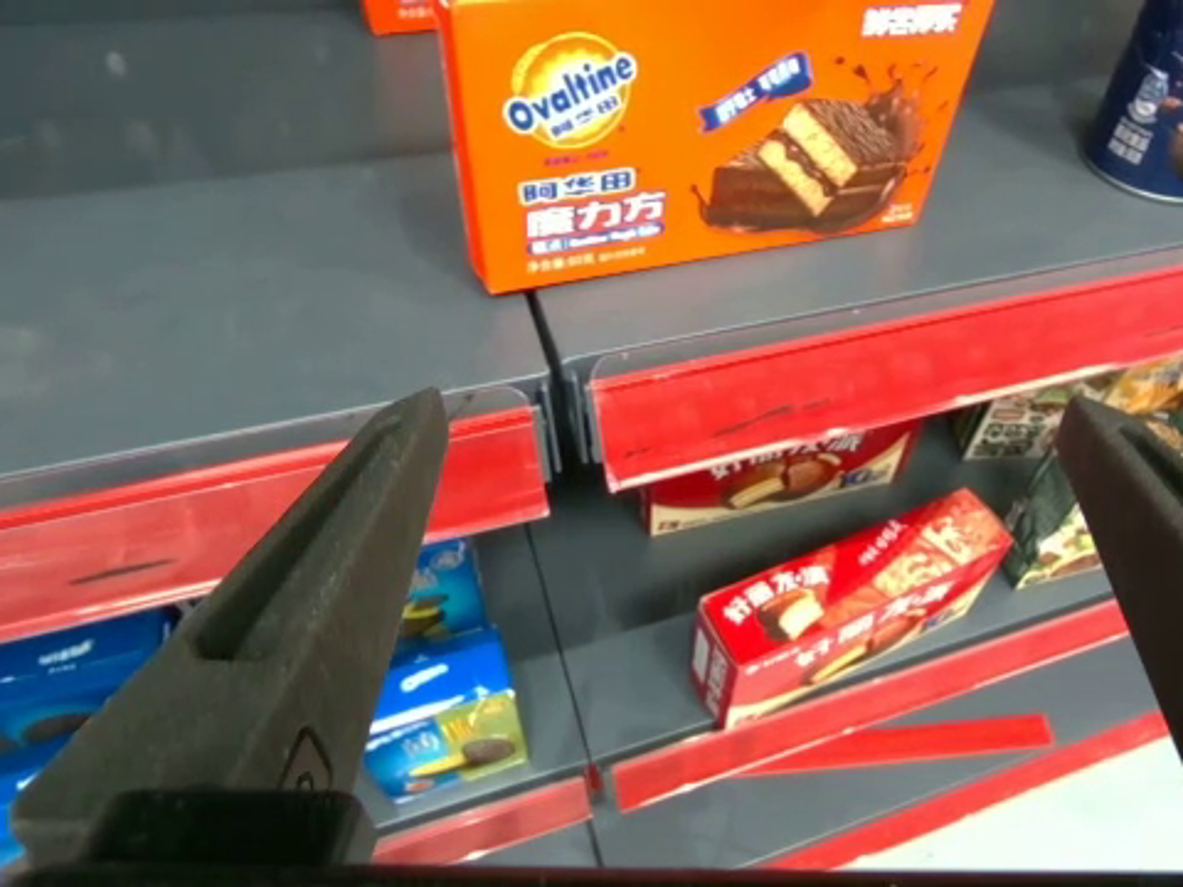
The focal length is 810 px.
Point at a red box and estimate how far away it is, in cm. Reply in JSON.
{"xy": [829, 612], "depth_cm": 53.7}
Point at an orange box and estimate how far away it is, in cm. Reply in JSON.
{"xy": [686, 131], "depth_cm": 25.2}
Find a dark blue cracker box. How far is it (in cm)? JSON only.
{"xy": [444, 740], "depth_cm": 49.3}
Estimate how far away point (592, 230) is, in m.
0.268
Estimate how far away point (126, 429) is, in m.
0.235
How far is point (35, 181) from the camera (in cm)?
30.2
